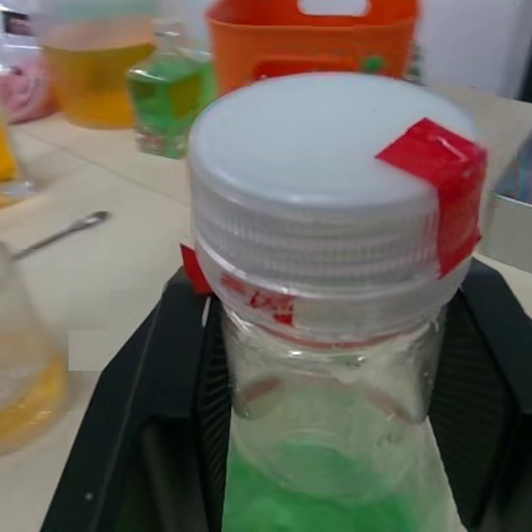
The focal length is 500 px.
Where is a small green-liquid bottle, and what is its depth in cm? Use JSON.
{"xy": [168, 85], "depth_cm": 47.7}
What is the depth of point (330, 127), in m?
0.066
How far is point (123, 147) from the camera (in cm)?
53.9
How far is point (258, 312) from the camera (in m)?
0.061
